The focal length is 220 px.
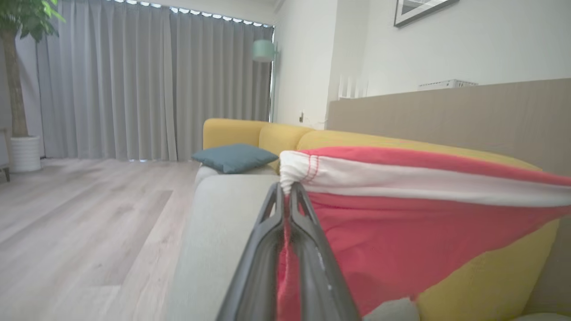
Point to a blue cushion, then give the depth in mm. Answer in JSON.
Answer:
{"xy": [234, 157], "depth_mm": 1502}

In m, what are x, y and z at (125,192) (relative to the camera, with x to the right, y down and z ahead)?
(-1.404, 0.197, 1.876)

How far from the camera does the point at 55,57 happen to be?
255.6cm

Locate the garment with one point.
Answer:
(401, 223)

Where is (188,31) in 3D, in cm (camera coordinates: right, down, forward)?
(-134.0, -192.1, 296.8)

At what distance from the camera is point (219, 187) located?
1.091 meters

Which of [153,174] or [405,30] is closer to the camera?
[405,30]

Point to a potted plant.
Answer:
(17, 91)

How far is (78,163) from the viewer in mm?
2668

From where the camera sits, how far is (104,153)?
2960 millimetres

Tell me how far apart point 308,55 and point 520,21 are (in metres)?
1.545

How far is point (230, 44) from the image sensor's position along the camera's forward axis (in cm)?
317.6

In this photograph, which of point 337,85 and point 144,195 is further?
point 144,195

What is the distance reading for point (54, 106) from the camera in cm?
266.5

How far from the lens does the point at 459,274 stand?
46.5cm

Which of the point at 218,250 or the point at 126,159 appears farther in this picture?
the point at 126,159

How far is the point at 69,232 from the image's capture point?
3.919 ft

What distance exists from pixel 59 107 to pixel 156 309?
338.2 cm

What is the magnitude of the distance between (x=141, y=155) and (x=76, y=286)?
2.676 metres

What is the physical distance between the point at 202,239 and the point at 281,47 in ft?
9.669
